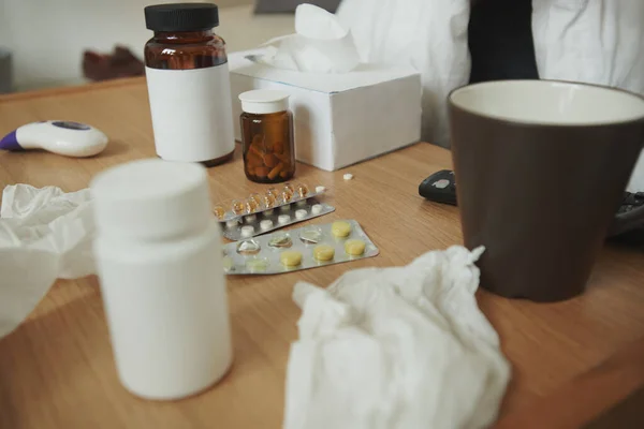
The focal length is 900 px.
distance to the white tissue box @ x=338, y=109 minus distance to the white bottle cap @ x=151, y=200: 24.1 cm.
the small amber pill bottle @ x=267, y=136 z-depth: 61.2 cm.
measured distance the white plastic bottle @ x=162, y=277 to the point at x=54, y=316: 11.1 cm.
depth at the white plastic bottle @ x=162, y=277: 39.7 cm.
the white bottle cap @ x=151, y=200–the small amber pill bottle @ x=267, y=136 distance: 23.3 cm.
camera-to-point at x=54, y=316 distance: 47.7 cm.
